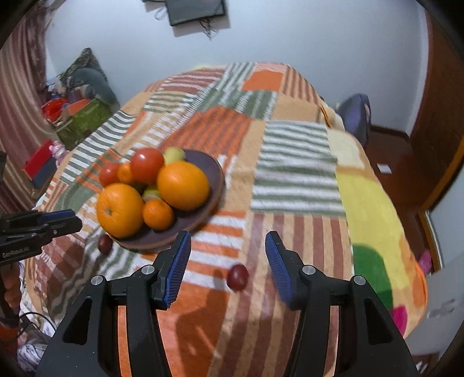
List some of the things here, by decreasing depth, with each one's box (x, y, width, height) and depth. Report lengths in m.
- dark blue backpack: [336, 93, 35, 55], 0.960 m
- green fruit: [163, 147, 22, 18], 0.266 m
- red tomato: [99, 162, 21, 26], 0.234 m
- green fruit: [142, 185, 20, 17], 0.215 m
- orange fruit: [117, 162, 18, 23], 0.215 m
- red tomato: [130, 148, 34, 36], 0.198 m
- brown plate: [115, 150, 109, 101], 0.195 m
- dark red grape: [98, 234, 15, 21], 0.194 m
- orange fruit: [142, 199, 32, 32], 0.191 m
- orange fruit: [157, 161, 53, 50], 0.190 m
- orange fruit: [96, 183, 48, 55], 0.174 m
- dark red grape: [227, 264, 22, 27], 0.157 m

